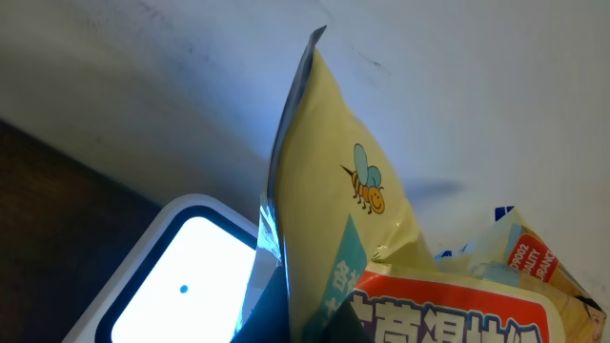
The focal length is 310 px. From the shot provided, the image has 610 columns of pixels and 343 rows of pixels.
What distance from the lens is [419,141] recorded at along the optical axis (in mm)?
175

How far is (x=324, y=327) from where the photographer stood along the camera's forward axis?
0.07 m

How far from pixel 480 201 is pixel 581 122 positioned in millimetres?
69

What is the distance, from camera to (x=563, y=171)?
0.558 feet

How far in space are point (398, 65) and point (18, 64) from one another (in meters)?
0.23

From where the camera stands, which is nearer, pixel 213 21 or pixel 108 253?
pixel 213 21

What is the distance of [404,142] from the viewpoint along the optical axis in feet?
0.58

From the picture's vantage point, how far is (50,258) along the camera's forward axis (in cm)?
19.9

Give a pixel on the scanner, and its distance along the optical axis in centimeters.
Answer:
[186,277], 17.5 centimeters

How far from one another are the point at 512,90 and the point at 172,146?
0.20 metres

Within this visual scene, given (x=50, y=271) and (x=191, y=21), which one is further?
(x=50, y=271)

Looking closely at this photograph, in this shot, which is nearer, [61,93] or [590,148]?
[590,148]

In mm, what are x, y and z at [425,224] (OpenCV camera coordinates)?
(89, 39, 223)

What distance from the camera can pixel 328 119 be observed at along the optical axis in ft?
0.32

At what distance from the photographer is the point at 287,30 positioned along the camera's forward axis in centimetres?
14.6

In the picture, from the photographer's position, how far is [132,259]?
0.529 ft

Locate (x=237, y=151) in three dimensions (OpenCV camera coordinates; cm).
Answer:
(-4.3, -1.2, 20.8)

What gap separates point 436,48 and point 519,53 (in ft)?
0.12

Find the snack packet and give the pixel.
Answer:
[353,219]
